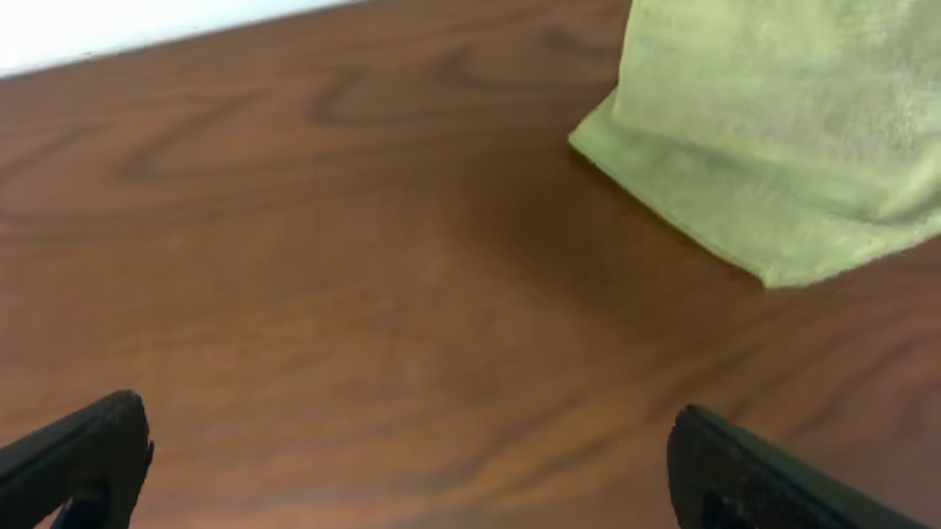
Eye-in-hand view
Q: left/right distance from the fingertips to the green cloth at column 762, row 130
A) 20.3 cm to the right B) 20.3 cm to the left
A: A)
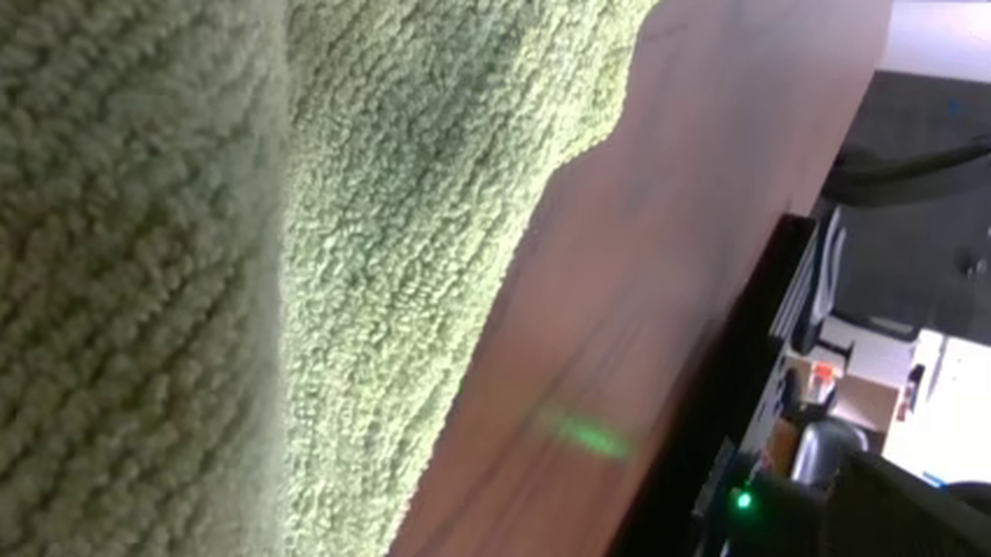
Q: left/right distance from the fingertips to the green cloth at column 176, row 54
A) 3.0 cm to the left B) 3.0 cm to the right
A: A)
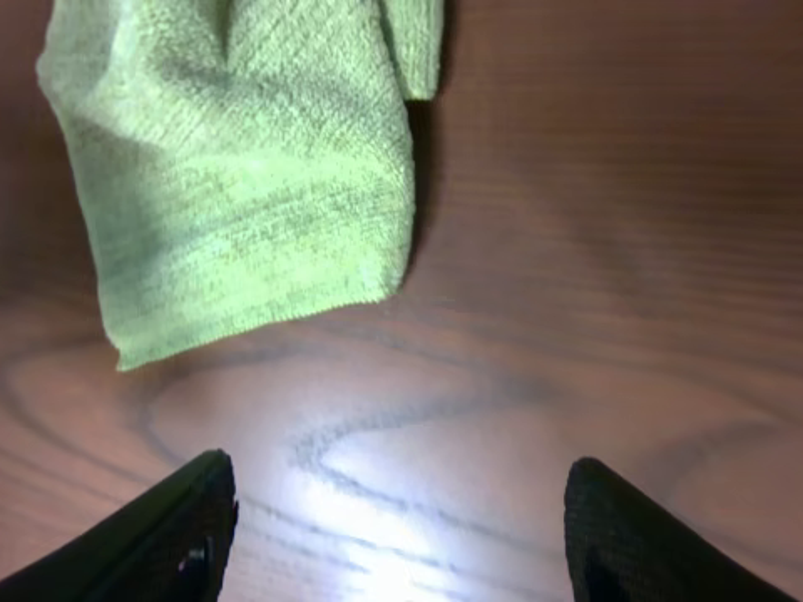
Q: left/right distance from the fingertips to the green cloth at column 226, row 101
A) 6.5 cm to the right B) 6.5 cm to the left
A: B)
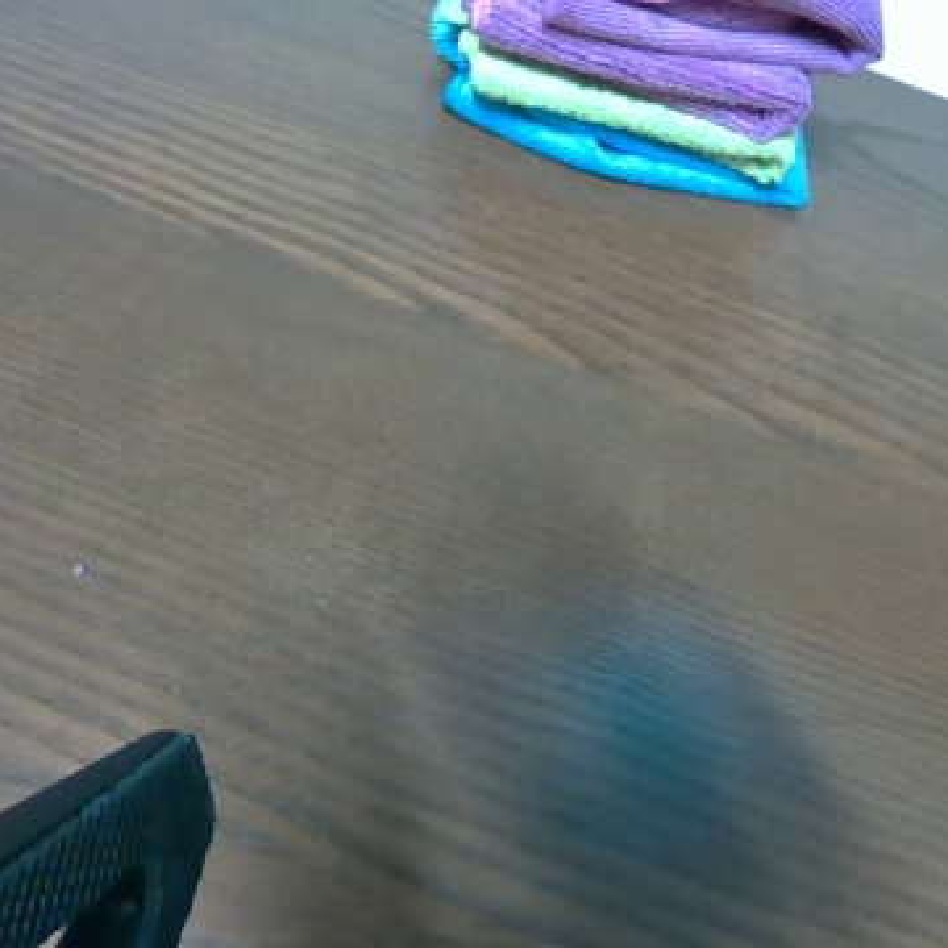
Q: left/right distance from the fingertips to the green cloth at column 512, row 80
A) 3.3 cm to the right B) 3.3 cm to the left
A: B)
